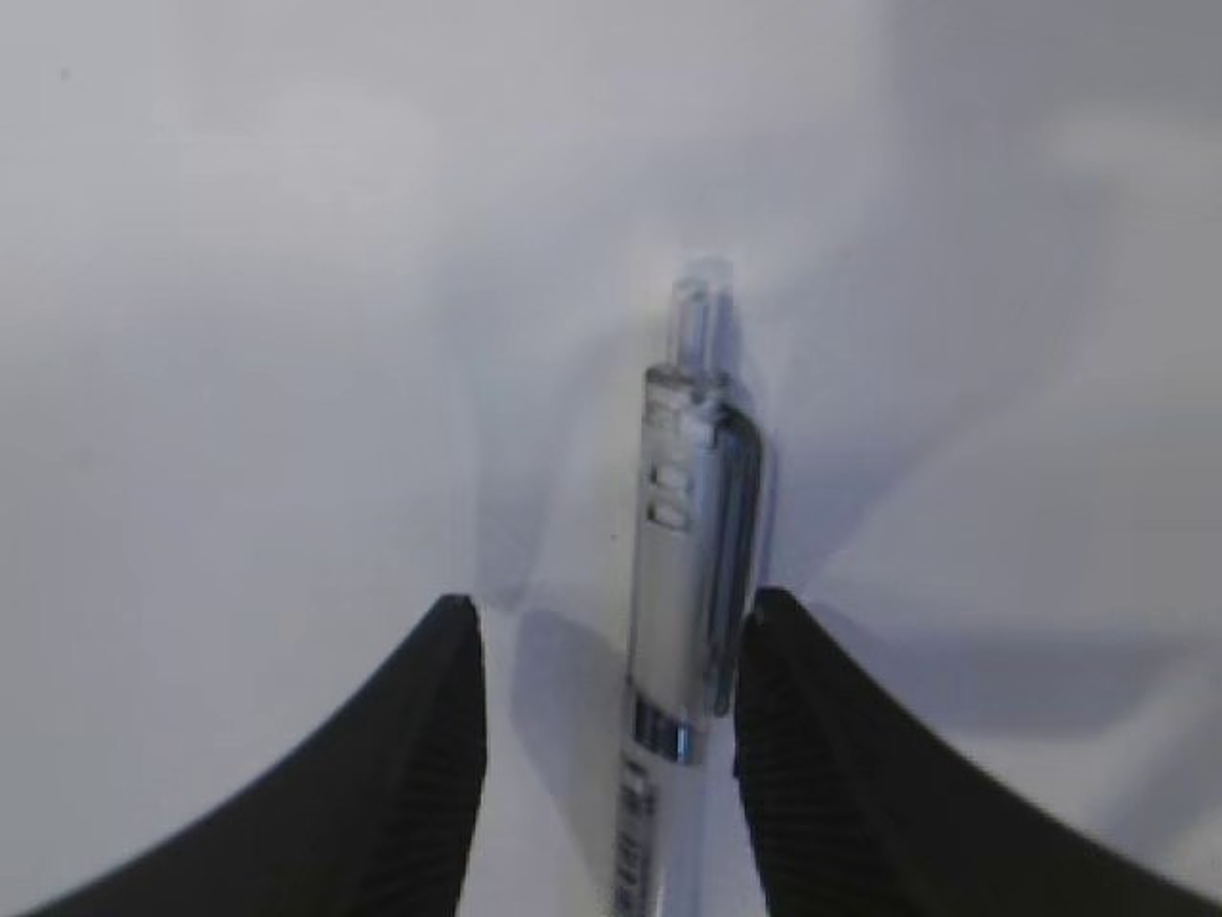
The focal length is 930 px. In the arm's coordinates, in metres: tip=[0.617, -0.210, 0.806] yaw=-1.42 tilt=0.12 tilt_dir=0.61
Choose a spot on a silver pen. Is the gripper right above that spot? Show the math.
Silver pen: pixel (684, 633)
Spot straight below the gripper: (608, 581)
Gap right in the picture ≈ 0.010 m
Gap up in the picture ≈ -0.002 m
Picture right, in the arm's axes = (cos(yaw), sin(yaw)) = (cos(-1.42), sin(-1.42)) = (0.150, -0.989)
Picture up, in the arm's axes = (-sin(yaw), cos(yaw)) = (0.989, 0.150)
Move = gap right × picture right + gap up × picture up = 0.010 × (0.150, -0.989) + (-0.002) × (0.989, 0.150) = (0.000, -0.010) m
New position = tip + move = (0.617, -0.210) + (0.000, -0.010) = (0.617, -0.220) m
Distance to move = √(0.000² + (-0.010)²) = 0.010 m
Lined up (within 0.02 m)? 0.010 < 0.02, so yes
